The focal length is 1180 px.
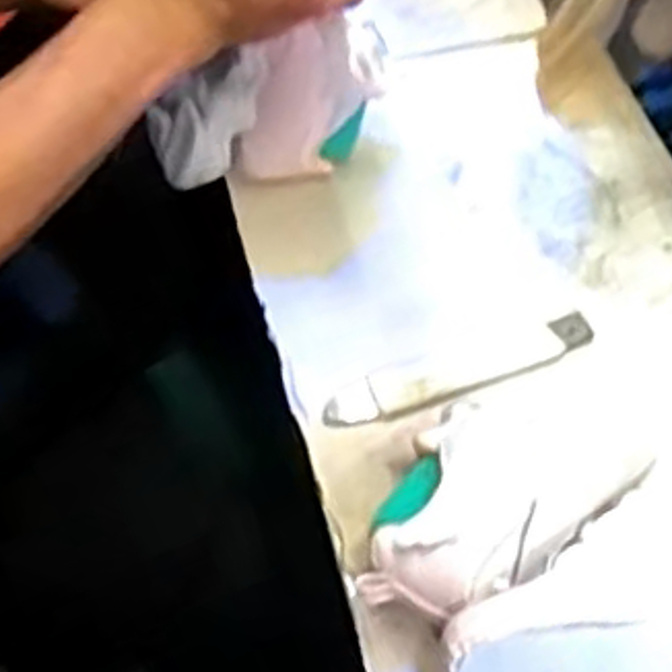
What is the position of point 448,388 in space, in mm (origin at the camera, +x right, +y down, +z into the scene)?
(66, 31, 681)

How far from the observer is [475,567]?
0.543 meters

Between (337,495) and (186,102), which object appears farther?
(186,102)

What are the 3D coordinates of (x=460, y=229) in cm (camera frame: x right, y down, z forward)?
(8.2, -6.9, 76.7)

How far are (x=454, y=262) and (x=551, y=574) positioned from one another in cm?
25.7

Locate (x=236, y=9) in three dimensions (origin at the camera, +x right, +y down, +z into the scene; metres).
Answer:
(-0.051, -0.172, 0.637)

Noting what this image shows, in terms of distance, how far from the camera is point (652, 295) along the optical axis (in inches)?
28.46

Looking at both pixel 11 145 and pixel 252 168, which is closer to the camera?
pixel 11 145

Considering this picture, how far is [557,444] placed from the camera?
62.9cm

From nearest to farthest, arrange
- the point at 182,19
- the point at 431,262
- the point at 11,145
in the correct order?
the point at 11,145 → the point at 182,19 → the point at 431,262

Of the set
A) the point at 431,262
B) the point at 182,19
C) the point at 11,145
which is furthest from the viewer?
the point at 431,262

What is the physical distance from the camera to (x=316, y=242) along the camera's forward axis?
77.5cm

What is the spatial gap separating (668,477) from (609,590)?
4.29 inches

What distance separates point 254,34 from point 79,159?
0.405 feet

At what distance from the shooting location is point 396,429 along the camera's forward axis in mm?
662

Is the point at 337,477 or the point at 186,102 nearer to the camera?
the point at 337,477

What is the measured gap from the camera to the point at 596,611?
1.700 ft

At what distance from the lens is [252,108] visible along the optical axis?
2.440 feet

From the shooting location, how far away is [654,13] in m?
0.918

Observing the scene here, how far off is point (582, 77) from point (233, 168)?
252 millimetres

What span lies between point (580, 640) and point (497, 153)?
0.394 m

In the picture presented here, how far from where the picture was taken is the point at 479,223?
76.9 cm

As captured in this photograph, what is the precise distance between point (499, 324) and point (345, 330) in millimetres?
94
